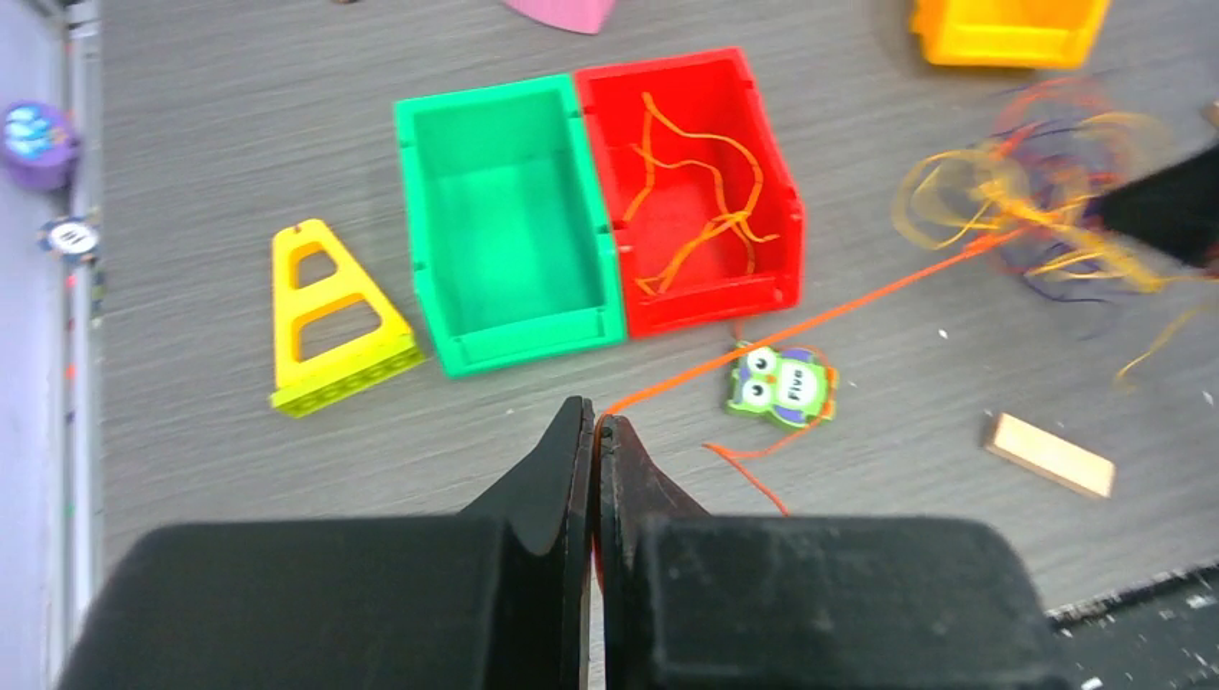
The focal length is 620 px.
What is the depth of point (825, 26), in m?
0.538
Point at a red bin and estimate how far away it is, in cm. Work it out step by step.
Position in the image: (700, 85)
Edge pixels: (670, 58), (726, 318)
Size in the image = √((726 − 670)² + (318 − 58)²) = 266 px
True size ≈ 18.3 cm
Depth = focal length × true size / size in the image = 620 × 18.3 / 266 = 42.7 cm
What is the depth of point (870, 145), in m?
0.499
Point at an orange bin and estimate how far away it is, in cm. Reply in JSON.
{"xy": [975, 32], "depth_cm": 48.2}
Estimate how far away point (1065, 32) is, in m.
0.482
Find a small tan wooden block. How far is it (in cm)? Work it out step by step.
Position in the image: (1022, 444)
Edge pixels: (994, 431), (1111, 484)
Size in the image = √((1111 − 994)² + (484 − 431)²) = 128 px
True size ≈ 7.9 cm
Depth = focal length × true size / size in the image = 620 × 7.9 / 128 = 38.3 cm
